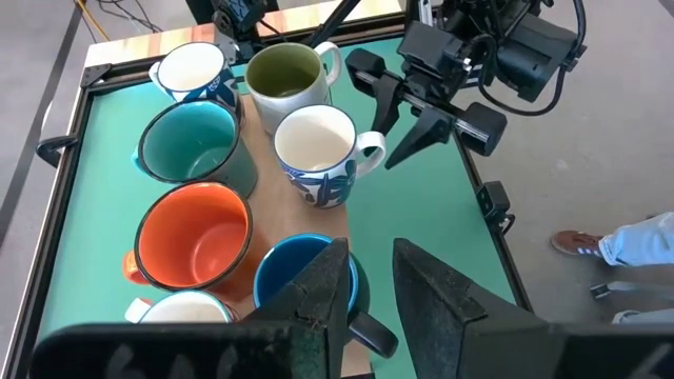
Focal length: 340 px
How wide is the flowered mug at pixel column 319, row 145 from the gripper's point of view, in cm? Tell me briefly.
The flowered mug at pixel column 319, row 145: about 9.5 centimetres.

What's the camera depth reading for the flowered mug at pixel column 319, row 145, in cm? Answer in a sentence.
I'd estimate 34.8 centimetres.

How distant is the navy mug at pixel column 293, row 253 from the orange mug at pixel column 200, row 248, in cm? Tell me briefly.
Somewhere around 14.9 centimetres.

